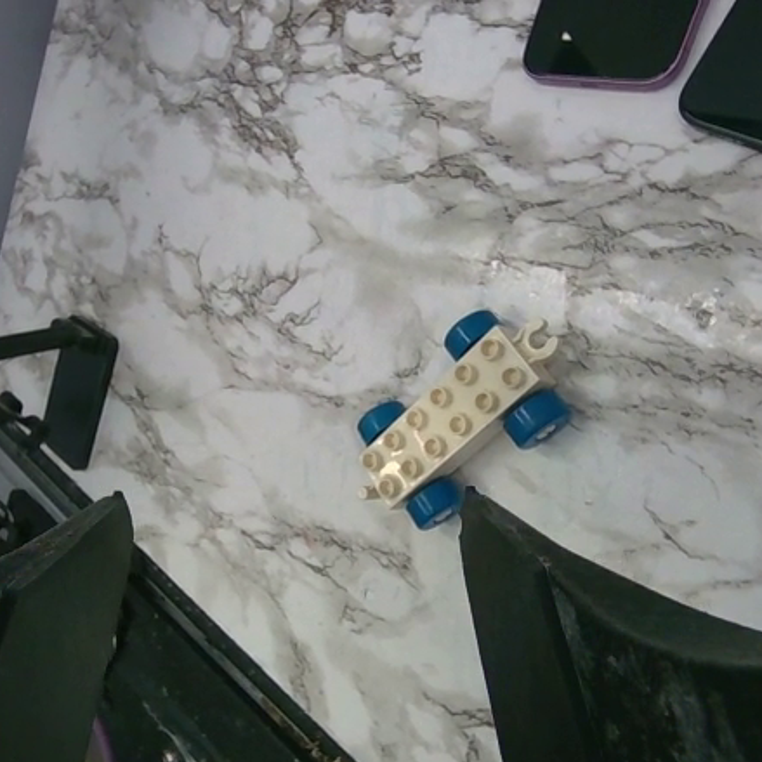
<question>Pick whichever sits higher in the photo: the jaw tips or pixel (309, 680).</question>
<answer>The jaw tips are higher in the photo.</answer>
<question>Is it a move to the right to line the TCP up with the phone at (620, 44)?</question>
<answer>Yep</answer>
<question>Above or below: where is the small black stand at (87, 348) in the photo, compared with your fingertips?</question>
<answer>In the photo, the small black stand at (87, 348) is above the fingertips.</answer>
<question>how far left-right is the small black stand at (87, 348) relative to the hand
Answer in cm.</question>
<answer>That's 17.2 cm to the left.</answer>
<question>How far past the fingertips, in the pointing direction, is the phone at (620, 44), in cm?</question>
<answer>About 21.8 cm.</answer>
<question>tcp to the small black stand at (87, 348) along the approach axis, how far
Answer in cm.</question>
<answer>The small black stand at (87, 348) is 29.9 cm ahead.</answer>
